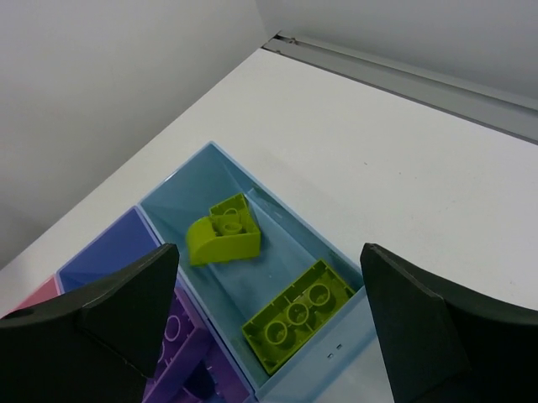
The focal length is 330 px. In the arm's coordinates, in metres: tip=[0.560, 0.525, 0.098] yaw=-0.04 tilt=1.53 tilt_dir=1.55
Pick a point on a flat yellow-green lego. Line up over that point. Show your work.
Flat yellow-green lego: pixel (296, 315)
Where the gripper would land: (302, 300)
Gap right in the picture ~ -0.005 m
Gap up in the picture ~ -0.007 m
Picture right, in the arm's axes = (cos(yaw), sin(yaw)) = (cos(-0.04), sin(-0.04)) = (0.999, -0.040)
Picture up, in the arm's axes = (-sin(yaw), cos(yaw)) = (0.040, 0.999)
Move = gap right * picture right + gap up * picture up = -0.005 * (0.999, -0.040) + (-0.007) * (0.040, 0.999) = (-0.005, -0.007) m
Target = tip + move = (0.560, 0.525) + (-0.005, -0.007) = (0.555, 0.518) m
Length of the move = sqrt((-0.005)**2 + (-0.007)**2) = 0.009 m
Already lined up (within 0.02 m)? 0.009 < 0.02, so yes
